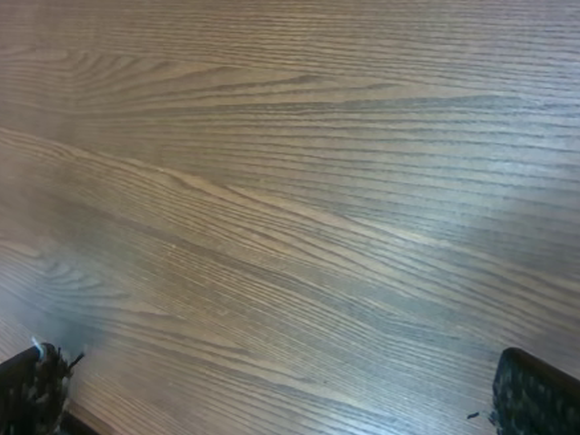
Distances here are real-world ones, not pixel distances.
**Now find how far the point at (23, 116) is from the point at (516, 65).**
63.4 cm

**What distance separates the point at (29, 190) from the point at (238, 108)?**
37.6 cm

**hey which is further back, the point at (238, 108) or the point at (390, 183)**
the point at (238, 108)

